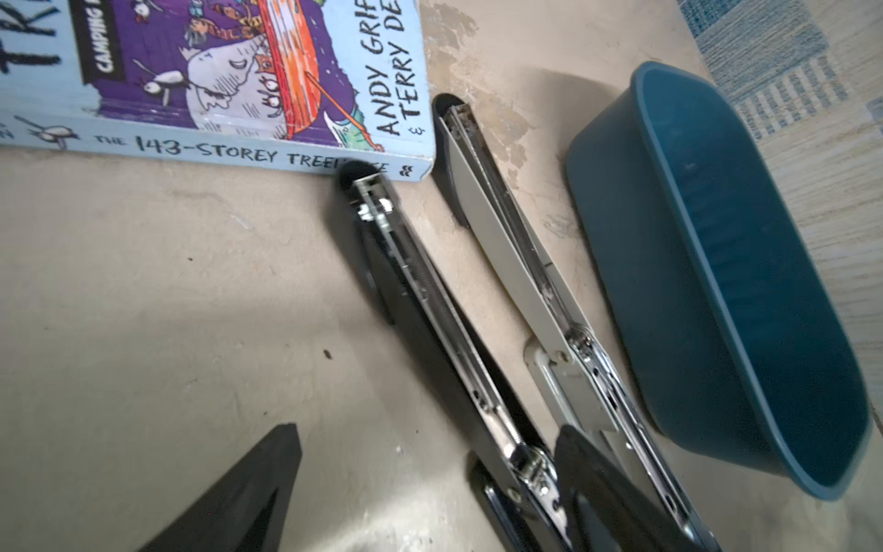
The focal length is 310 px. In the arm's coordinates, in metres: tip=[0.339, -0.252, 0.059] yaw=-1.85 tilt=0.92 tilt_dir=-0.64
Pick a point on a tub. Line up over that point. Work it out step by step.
Tub: pixel (670, 286)
Where the gripper would land: (377, 430)
Offset right in the picture ≈ 0.151 m
Offset up in the picture ≈ 0.064 m
Picture right, in the arm's axes = (cos(yaw), sin(yaw)) = (cos(-1.85), sin(-1.85)) = (-0.276, -0.961)
Picture up, in the arm's axes = (-sin(yaw), cos(yaw)) = (0.961, -0.276)
Move = offset right × picture right + offset up × picture up = 0.151 × (-0.276, -0.961) + 0.064 × (0.961, -0.276) = (0.020, -0.163) m
Goal = tip + move = (0.339, -0.252) + (0.020, -0.163) = (0.359, -0.415) m
Length of the move = √(0.020² + (-0.163)²) = 0.164 m
Lined up before moving (within 0.02 m)? 0.164 ≥ 0.02, so no
